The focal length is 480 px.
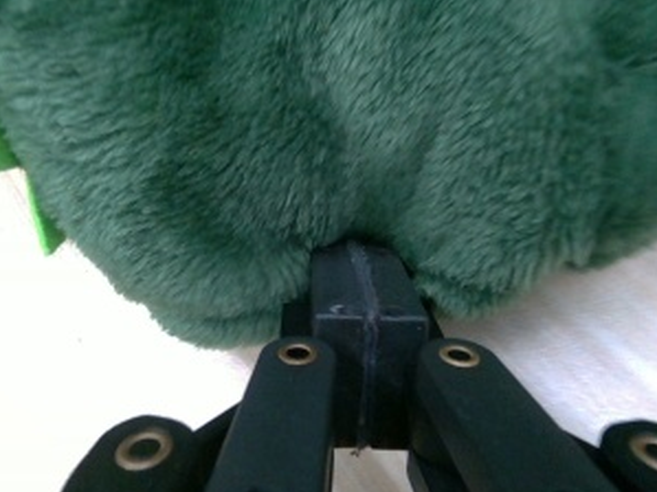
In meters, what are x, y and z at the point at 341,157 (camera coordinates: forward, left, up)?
(0.082, -0.002, 0.015)

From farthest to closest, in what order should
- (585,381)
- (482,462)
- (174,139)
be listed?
(585,381) > (174,139) > (482,462)

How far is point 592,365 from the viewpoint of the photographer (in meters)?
0.108

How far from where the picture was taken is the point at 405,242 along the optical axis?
8.2 centimetres

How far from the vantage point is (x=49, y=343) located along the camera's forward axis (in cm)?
12.0

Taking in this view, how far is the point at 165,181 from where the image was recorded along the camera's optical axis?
0.067 m

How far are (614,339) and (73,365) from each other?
0.422 ft

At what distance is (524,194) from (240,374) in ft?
0.244

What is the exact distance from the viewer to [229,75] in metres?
0.074

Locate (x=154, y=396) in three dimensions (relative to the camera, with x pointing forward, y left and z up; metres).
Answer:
(0.113, 0.042, -0.036)

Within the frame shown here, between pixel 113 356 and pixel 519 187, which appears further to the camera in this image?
pixel 113 356

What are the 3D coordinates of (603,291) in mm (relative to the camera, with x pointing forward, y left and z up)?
(113, -63, -10)

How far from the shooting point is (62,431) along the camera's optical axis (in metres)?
0.112

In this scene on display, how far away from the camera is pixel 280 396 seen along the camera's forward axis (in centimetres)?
6.1

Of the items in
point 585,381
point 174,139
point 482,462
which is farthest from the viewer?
point 585,381

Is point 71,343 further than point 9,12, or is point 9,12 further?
point 71,343

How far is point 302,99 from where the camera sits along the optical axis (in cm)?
7.6

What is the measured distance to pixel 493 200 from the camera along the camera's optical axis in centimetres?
7.1

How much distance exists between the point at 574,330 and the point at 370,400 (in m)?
0.059

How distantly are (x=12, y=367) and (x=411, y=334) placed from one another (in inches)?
4.18

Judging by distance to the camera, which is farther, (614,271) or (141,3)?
(614,271)

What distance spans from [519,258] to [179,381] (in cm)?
8.3
